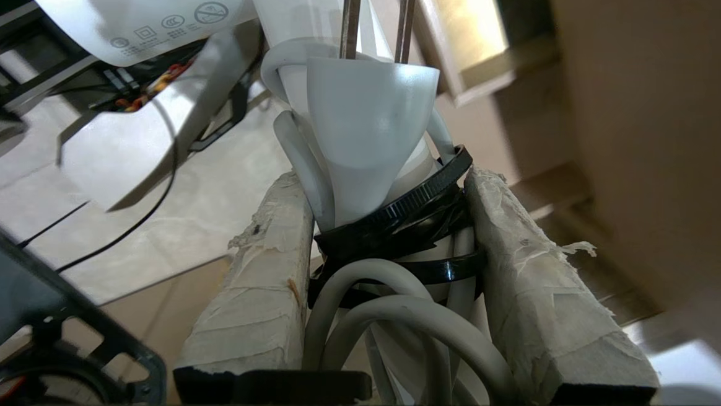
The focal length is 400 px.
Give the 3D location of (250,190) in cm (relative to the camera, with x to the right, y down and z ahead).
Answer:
(-31.6, -3.5, 114.4)

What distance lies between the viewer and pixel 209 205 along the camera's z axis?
1176 mm

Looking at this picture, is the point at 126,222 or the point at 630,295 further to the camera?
the point at 126,222

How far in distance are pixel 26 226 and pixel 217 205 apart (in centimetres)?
57.4

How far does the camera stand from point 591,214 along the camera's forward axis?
0.737m

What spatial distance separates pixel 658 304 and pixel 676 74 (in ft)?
1.305

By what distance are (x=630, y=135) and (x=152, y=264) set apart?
129.4cm

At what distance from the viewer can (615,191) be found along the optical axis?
60.3 centimetres

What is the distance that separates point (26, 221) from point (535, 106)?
1.404 metres

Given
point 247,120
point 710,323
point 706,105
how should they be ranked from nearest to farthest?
point 706,105 → point 710,323 → point 247,120

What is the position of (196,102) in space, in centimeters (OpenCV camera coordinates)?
(-31.1, -18.9, 75.0)

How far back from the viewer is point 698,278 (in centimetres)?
48.9

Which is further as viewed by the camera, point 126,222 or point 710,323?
point 126,222

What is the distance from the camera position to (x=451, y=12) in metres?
0.724

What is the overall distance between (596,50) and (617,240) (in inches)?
13.63

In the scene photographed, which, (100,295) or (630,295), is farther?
(100,295)

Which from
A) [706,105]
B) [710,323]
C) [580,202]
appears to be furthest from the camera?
[580,202]

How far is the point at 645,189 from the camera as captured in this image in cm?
51.8

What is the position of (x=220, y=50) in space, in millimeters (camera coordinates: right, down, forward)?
(-249, -272, 708)

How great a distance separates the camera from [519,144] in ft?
2.626

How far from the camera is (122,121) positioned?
745 millimetres

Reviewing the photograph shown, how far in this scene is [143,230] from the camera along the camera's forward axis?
1197 mm

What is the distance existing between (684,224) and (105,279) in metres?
1.467
